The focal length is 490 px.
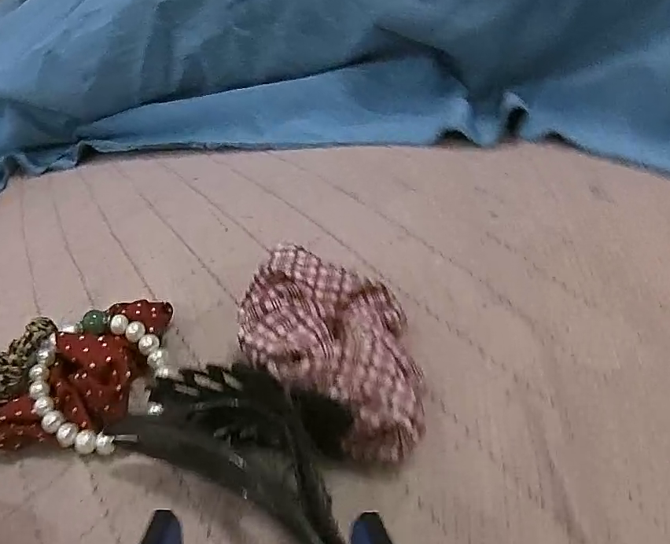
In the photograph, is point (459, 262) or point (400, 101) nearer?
point (459, 262)

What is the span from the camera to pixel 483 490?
0.501 feet

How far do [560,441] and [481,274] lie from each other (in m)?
0.099

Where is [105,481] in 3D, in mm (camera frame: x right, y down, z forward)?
(-94, 83, 167)

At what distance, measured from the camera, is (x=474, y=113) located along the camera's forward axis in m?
0.384

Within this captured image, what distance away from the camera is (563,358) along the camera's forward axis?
0.639 feet

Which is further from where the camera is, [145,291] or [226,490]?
[145,291]

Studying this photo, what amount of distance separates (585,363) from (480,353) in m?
0.050

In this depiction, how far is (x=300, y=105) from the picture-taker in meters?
0.412

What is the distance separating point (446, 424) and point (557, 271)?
11.6 centimetres

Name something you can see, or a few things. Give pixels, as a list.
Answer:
- black comb clip [249, 461]

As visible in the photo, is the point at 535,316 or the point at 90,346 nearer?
the point at 90,346

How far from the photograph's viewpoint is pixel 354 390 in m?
0.154

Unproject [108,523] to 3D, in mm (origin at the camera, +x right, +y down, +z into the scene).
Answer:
(-86, 94, 151)

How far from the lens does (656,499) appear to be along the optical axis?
13.8 cm

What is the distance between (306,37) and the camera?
1.293ft

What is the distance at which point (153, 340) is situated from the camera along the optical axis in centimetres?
20.6

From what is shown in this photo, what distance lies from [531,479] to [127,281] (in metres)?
0.240
